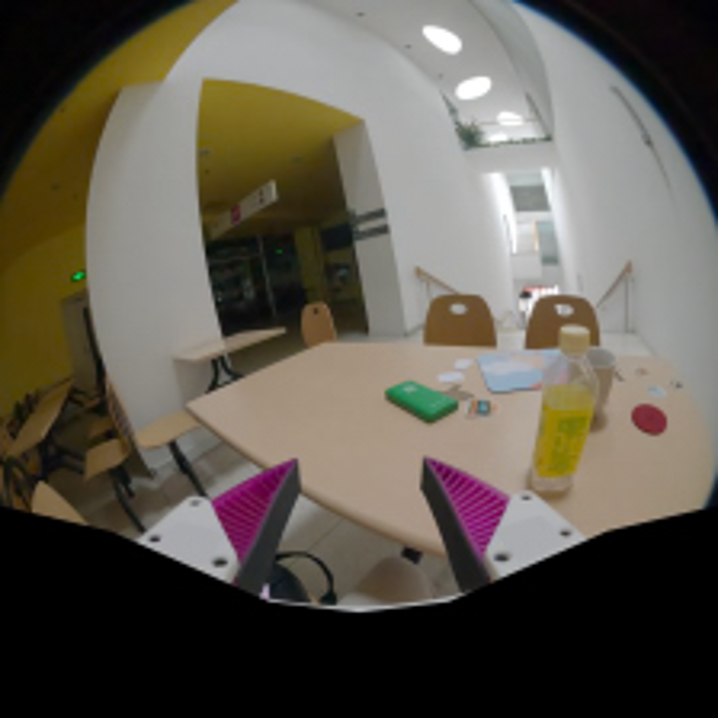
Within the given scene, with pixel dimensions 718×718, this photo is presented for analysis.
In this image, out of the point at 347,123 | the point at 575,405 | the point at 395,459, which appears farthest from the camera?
the point at 347,123

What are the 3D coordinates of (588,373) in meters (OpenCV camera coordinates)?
(0.203, 0.014, 0.185)

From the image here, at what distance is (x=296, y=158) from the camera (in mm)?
3554

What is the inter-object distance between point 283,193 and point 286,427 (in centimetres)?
592.0

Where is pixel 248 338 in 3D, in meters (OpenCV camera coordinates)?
(-0.695, -0.124, 1.664)

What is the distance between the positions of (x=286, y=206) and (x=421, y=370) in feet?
22.101

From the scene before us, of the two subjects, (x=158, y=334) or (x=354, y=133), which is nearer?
(x=158, y=334)

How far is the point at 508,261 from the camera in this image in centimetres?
666.3

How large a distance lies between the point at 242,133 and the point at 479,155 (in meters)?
5.833

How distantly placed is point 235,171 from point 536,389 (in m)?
4.707

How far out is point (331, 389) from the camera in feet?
2.075

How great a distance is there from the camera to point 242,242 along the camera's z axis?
722.8cm

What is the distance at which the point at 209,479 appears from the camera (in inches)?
59.29

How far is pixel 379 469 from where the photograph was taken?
346 mm

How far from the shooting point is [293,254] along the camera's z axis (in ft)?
27.282

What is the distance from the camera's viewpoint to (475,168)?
5.435 metres

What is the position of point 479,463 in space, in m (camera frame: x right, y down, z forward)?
(0.151, 0.133, 0.314)

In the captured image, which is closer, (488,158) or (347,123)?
(347,123)

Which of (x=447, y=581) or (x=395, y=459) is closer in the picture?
(x=395, y=459)

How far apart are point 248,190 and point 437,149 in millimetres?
3648

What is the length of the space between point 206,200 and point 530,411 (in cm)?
558.9

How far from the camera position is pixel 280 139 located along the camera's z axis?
110.16 inches

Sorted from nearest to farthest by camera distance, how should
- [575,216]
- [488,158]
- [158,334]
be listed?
1. [158,334]
2. [575,216]
3. [488,158]
